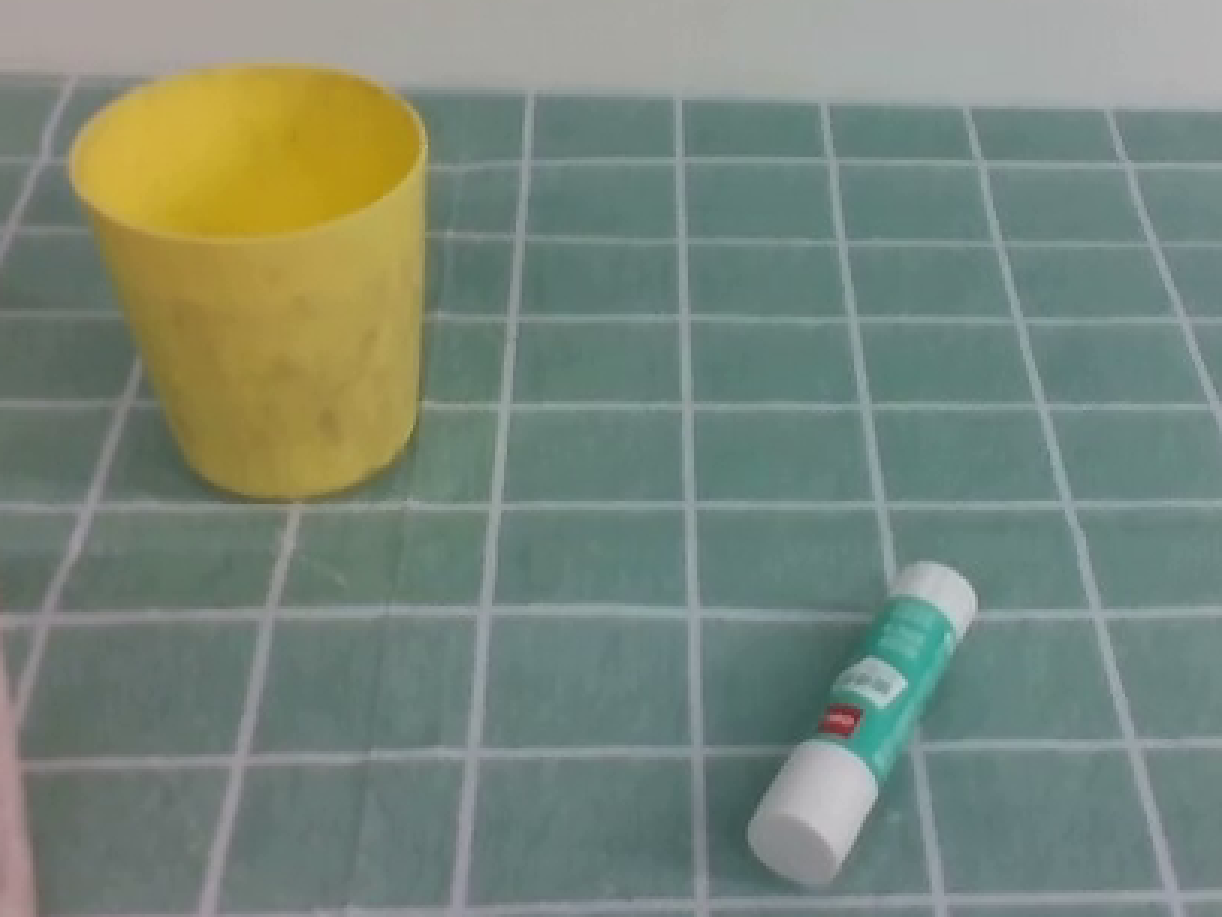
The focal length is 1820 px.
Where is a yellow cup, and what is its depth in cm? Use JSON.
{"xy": [257, 276], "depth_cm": 41.5}
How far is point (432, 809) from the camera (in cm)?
38.5
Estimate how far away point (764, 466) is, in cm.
48.4
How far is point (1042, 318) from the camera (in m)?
0.549
